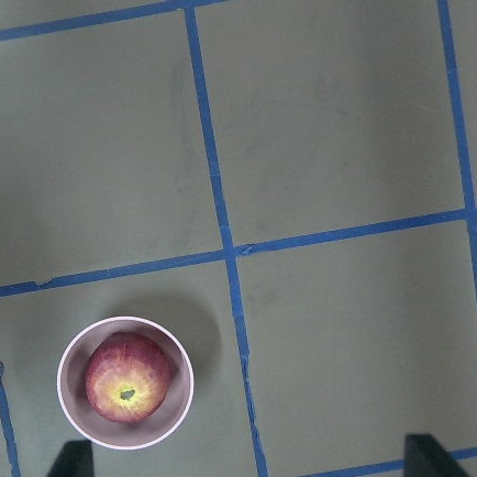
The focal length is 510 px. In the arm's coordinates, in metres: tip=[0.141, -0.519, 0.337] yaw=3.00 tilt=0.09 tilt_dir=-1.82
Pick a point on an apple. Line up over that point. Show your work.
Apple: pixel (129, 373)
Spot straight below the gripper: (220, 319)
Error right in the image ≈ -0.080 m
Error up in the image ≈ -0.038 m
Image right, in the arm's axes = (cos(yaw), sin(yaw)) = (cos(3.00), sin(3.00)) = (-0.990, 0.141)
Image up, in the arm's axes = (-sin(yaw), cos(yaw)) = (-0.141, -0.990)
Move = error right × image right + error up × image up = -0.080 × (-0.990, 0.141) + (-0.038) × (-0.141, -0.990) = (0.085, 0.026) m
New position = tip + move = (0.141, -0.519) + (0.085, 0.026) = (0.226, -0.493) m
Length of the move = √(0.085² + 0.026²) = 0.089 m
Lined up before moving (within 0.02 m)? 0.089 ≥ 0.02, so no
